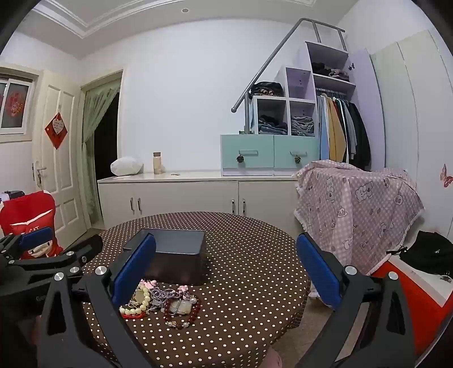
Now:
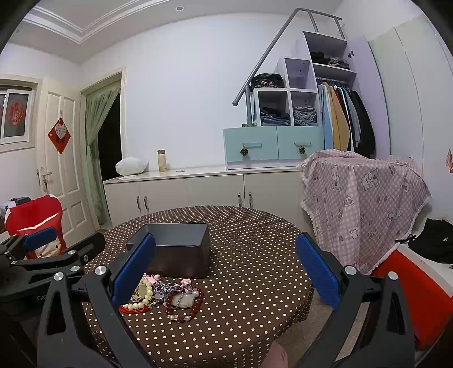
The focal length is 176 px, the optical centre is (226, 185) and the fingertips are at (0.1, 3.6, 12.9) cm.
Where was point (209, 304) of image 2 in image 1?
[207, 311]
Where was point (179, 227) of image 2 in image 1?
[177, 233]
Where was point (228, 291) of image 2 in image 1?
[225, 298]
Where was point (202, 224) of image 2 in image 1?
[200, 231]
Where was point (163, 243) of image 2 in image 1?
[160, 250]
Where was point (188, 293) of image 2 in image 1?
[186, 300]
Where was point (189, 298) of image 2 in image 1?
[187, 305]
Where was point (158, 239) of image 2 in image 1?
[158, 242]
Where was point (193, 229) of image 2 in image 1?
[191, 236]
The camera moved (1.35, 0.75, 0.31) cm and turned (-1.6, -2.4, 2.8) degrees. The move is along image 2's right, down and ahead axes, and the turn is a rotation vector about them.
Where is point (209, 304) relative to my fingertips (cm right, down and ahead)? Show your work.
In image 1: (207, 311)
Lens distortion: large, but it has little effect on this depth
Without the rotation = (207, 311) rotated by (1.6, 2.4, -2.8) degrees = (221, 304)
Disparity in x = 221 - 209 = 12 px
Pixels from centre = 221 - 226 = -5 px
Depth = (focal length * move right - pixels from centre * move ahead) / disparity = (176 * 1.35 - (-5) * 0.31) / 12 = (237.6 - (-1.55)) / 12 = 239.15 / 12 = 19.9 cm
Right of the camera ~ -2.2 cm
Down from the camera ~ 16.3 cm
From the fingertips = (right, down, depth) - fingertips = (-2.2, 16.3, 19.9) - (0.1, 3.6, 12.9) = (-2.3, 12.7, 7.0) cm
Between the fingers? no
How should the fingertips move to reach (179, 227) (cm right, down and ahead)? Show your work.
In image 1: (177, 233)
Lens distortion: small
Without the rotation = (177, 233) rotated by (1.6, 2.4, -2.8) degrees = (187, 229)
Disparity in x = 187 - 179 = 8 px, too small to triangulate
Depth by eye ~ 32.8 cm
Right of the camera ~ -9.1 cm
Down from the camera ~ 8.2 cm
From the fingertips = (right, down, depth) - fingertips = (-9.1, 8.2, 32.8) - (0.1, 3.6, 12.9) = (-9.2, 4.6, 19.9) cm
Between the fingers? no
